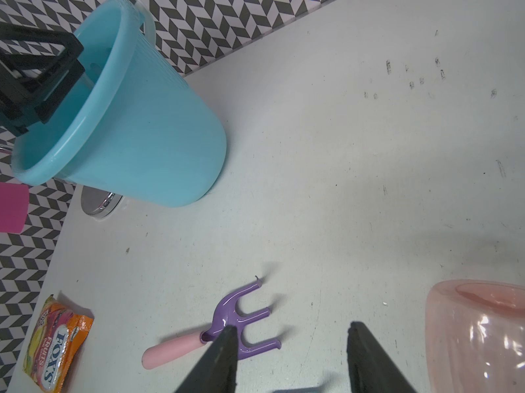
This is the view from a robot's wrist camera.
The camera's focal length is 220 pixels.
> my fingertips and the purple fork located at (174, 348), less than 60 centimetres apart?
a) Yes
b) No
a
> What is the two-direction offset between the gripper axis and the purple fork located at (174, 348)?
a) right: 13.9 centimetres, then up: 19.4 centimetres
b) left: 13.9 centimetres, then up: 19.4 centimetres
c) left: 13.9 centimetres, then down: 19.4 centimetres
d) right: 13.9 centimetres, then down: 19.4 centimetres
c
